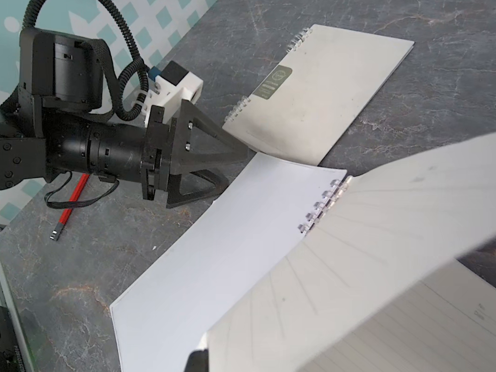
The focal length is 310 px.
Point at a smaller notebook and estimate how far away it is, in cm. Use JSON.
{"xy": [291, 120], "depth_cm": 41.6}
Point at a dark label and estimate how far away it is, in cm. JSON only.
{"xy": [282, 72], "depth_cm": 46.7}
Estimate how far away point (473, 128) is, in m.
0.32
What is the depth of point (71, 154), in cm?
30.9
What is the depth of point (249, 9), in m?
0.60
